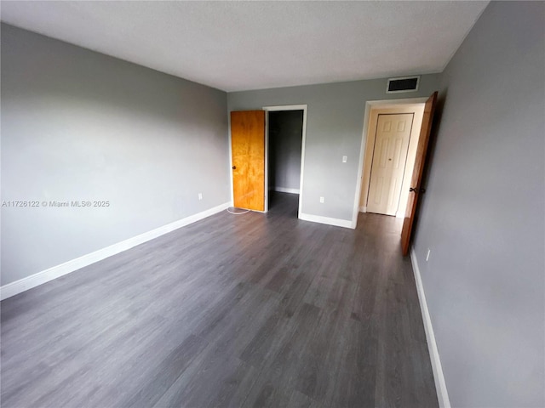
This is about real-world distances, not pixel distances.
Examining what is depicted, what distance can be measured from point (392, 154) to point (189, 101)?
3.87m

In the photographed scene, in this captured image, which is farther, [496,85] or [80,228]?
[80,228]

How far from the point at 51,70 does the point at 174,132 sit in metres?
1.46

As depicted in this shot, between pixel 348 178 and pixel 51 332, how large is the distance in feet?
12.9

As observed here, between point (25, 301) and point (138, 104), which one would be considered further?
point (138, 104)

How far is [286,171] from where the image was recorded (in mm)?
6352

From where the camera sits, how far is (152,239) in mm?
3320

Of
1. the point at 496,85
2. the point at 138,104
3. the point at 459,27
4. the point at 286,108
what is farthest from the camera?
the point at 286,108

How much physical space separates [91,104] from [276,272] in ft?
9.26

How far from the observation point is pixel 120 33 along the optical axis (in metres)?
1.98

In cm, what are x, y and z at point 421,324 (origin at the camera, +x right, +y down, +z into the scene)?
(127, 102, 183)

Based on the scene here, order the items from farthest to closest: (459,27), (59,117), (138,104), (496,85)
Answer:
(138,104)
(59,117)
(459,27)
(496,85)

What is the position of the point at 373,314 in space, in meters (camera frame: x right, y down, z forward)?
(0.90, 0.99, 1.93)

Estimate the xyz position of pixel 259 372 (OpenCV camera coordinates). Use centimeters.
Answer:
(-9, 112, 143)

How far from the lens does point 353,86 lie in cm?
337

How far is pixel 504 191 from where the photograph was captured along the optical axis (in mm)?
999

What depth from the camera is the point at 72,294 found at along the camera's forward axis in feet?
7.00

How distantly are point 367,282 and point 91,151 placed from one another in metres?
3.45

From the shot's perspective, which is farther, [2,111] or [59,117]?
[59,117]

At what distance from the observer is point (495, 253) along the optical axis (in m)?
1.00

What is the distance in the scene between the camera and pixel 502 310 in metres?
0.87

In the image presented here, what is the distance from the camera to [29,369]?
4.70 ft

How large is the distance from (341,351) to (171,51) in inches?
129
